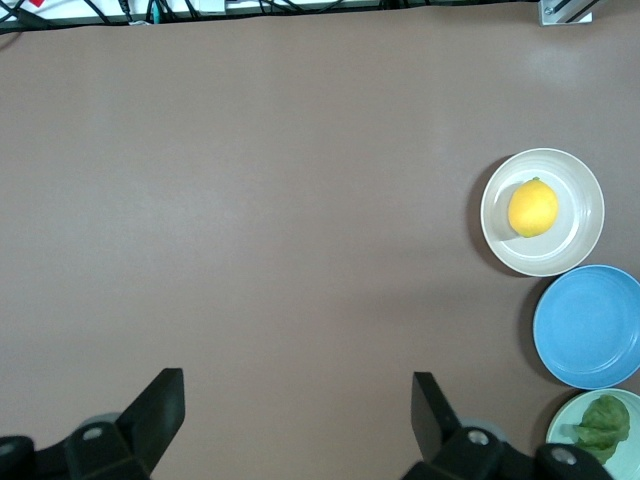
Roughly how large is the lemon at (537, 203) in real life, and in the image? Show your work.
True span ≈ 7.5 cm
Opposite edges: (513, 228), (552, 189)
Span in pixels = √((552 - 513)² + (228 - 189)²) = 55 px
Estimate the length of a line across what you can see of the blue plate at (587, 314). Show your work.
True span ≈ 19.5 cm
Opposite edges: (586, 266), (586, 388)
Span in pixels = 388 - 266 = 122 px
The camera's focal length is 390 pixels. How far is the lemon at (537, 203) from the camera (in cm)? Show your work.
Distance from the camera = focal length · true span / span in pixels = 390 · 7.5 / 55 = 53.2 cm
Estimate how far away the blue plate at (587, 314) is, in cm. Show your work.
Distance from the camera = focal length · true span / span in pixels = 390 · 19.5 / 122 = 62.3 cm
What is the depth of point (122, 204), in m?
0.580
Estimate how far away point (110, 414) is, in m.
0.590
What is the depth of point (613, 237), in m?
0.625
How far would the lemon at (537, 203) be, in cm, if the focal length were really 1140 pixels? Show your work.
Distance from the camera = focal length · true span / span in pixels = 1140 · 7.5 / 55 = 155.5 cm
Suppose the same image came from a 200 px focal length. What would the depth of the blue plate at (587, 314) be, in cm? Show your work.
Distance from the camera = focal length · true span / span in pixels = 200 · 19.5 / 122 = 32.0 cm
